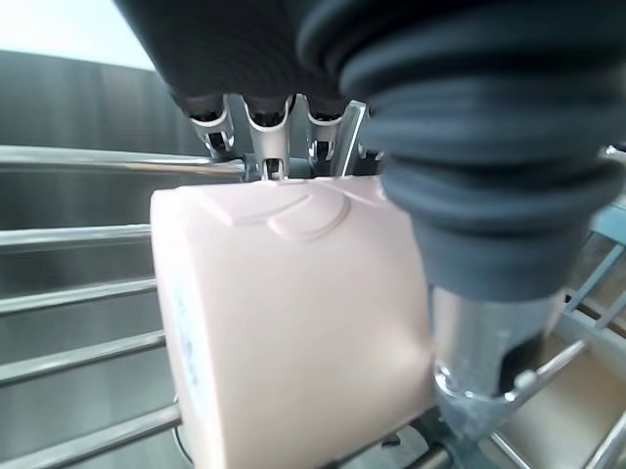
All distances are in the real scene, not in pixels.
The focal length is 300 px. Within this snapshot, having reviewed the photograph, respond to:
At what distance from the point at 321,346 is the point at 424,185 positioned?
40 millimetres

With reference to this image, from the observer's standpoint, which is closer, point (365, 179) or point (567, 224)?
point (567, 224)

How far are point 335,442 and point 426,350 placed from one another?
32 mm

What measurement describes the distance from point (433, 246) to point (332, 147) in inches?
4.18

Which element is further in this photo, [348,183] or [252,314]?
[348,183]

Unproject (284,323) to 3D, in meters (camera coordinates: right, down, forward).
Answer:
(-0.008, 0.015, 0.065)

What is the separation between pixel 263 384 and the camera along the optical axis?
0.203 ft

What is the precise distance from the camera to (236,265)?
0.214 feet

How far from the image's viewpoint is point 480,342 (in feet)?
0.21

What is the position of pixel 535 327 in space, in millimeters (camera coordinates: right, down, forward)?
(43, 15, 61)

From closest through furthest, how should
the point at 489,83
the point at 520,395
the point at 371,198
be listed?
the point at 489,83
the point at 520,395
the point at 371,198

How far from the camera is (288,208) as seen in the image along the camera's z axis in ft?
0.26

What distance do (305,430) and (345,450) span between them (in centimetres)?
1.7

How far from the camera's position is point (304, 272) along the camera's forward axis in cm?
7.0

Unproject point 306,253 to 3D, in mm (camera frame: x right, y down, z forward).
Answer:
(-3, 0, 72)

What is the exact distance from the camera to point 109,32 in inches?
9.26

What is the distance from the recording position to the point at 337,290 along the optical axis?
0.07 metres

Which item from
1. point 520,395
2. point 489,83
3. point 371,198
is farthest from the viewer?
point 371,198

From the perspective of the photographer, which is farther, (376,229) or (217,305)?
(376,229)

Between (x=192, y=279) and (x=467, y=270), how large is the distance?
5.4 centimetres

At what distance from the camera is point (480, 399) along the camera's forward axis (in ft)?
0.23

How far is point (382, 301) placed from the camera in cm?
7.6

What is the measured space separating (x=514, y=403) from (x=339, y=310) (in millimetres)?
45
